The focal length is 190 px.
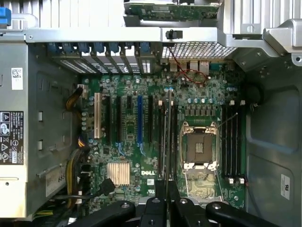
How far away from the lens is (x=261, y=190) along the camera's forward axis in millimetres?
313

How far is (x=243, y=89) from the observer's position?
0.365 meters

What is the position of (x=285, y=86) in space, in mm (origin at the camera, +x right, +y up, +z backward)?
(186, 40, -253)

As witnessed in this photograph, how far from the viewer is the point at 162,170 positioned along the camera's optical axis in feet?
1.189

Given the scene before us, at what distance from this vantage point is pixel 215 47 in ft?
0.887

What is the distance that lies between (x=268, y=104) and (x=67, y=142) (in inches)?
13.55

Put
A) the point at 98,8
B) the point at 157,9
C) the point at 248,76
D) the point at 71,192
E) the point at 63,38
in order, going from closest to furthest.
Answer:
the point at 63,38 → the point at 71,192 → the point at 157,9 → the point at 248,76 → the point at 98,8

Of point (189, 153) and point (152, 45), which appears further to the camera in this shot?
point (189, 153)

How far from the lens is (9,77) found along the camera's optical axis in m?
0.218

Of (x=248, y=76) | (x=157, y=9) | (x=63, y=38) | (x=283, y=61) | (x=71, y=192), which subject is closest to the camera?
(x=63, y=38)

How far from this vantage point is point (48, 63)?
26.1cm

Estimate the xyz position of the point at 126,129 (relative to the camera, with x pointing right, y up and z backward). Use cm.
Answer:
(-4.7, -2.8, -36.7)

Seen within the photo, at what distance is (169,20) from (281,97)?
0.240 meters

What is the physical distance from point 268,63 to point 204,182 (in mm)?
239

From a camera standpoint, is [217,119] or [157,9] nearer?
[157,9]

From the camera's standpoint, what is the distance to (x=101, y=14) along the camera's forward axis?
38.3 centimetres

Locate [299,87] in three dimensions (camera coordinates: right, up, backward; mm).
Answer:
(183, 35, -226)

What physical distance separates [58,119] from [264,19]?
0.446 m

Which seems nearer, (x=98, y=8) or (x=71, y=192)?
(x=71, y=192)

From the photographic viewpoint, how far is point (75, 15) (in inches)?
15.09

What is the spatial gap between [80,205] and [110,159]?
0.094m

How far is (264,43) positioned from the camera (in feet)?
0.748

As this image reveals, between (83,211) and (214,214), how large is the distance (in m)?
0.345
